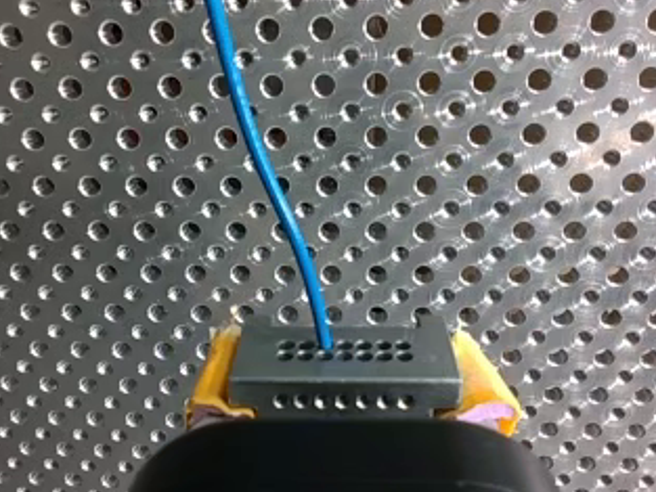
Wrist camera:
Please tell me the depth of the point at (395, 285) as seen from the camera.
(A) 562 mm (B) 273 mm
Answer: (B)
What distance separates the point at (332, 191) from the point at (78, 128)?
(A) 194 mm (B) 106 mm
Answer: (B)
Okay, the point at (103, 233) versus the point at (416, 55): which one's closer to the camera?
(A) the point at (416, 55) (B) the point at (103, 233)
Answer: (A)
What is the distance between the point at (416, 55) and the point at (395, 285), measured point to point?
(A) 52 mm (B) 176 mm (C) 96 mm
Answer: (C)
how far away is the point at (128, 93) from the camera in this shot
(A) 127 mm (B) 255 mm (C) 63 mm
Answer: (B)
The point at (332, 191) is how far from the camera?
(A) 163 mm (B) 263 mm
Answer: (B)
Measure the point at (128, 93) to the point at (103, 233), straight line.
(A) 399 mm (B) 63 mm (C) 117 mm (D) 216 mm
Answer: (B)
